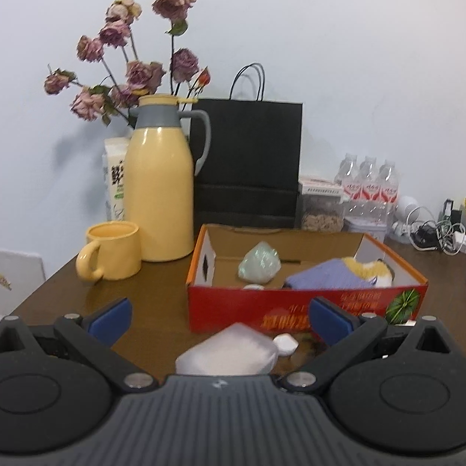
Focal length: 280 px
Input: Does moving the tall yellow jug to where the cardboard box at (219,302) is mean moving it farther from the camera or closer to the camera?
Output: closer
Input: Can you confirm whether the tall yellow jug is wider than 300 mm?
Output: no
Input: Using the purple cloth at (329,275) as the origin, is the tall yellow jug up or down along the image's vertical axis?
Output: up
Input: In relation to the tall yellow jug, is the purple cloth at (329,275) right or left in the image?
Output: right
